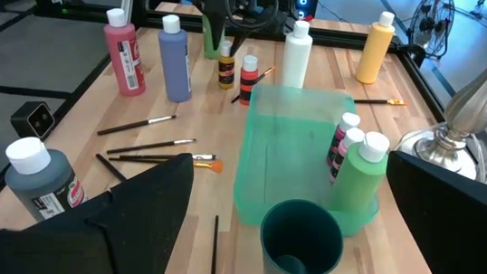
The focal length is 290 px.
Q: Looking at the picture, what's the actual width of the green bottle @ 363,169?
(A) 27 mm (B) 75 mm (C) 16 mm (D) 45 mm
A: D
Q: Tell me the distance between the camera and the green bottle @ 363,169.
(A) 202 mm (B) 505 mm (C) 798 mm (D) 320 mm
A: D
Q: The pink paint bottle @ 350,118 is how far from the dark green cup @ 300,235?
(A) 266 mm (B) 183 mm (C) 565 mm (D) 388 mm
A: B
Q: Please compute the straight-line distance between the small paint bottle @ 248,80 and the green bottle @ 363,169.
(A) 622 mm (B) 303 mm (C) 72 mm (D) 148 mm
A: B
